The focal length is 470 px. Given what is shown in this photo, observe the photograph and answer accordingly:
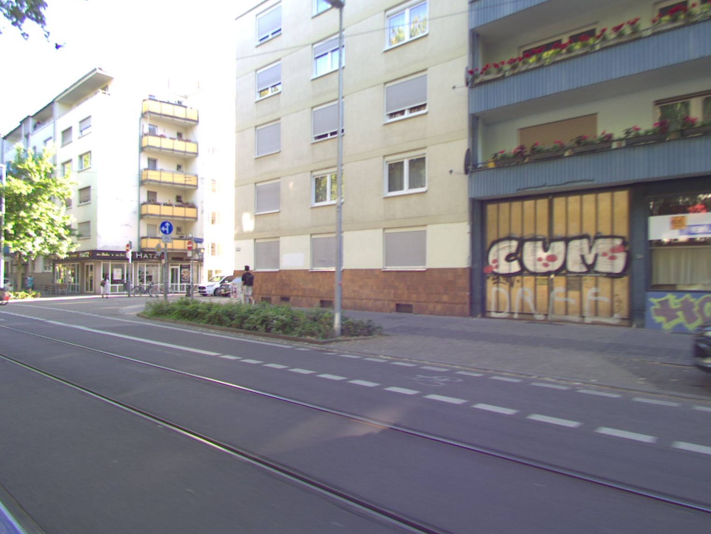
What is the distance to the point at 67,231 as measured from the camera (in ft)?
113

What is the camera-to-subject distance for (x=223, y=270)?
4151 centimetres

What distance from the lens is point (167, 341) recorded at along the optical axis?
454 inches

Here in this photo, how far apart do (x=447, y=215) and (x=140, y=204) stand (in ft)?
101

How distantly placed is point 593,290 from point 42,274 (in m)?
47.9

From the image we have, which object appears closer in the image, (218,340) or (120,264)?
(218,340)

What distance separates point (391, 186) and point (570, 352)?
10.4 meters

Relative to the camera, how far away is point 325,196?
2072 centimetres

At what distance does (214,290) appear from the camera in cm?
3502

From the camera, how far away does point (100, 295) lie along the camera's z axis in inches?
1259

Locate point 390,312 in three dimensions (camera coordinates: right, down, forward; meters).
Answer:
(1.31, 1.67, 17.64)

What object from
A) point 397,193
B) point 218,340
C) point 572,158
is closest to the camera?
point 218,340

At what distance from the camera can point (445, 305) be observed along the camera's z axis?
16.2 metres

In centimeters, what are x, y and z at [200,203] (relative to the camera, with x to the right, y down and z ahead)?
(-1333, -528, 3976)

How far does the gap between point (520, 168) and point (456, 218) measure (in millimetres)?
2699

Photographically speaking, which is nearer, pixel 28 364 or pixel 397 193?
pixel 28 364

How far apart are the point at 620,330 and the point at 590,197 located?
374 centimetres

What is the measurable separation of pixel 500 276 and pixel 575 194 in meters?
3.20

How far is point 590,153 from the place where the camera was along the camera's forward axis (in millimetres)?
12825

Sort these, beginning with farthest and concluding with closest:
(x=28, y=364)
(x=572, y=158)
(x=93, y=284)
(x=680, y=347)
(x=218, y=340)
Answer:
(x=93, y=284) > (x=572, y=158) > (x=218, y=340) > (x=680, y=347) > (x=28, y=364)

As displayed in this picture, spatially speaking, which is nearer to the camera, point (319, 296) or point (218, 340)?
point (218, 340)

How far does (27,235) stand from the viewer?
3042cm

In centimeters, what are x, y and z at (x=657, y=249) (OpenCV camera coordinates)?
(806, -46, 1263)
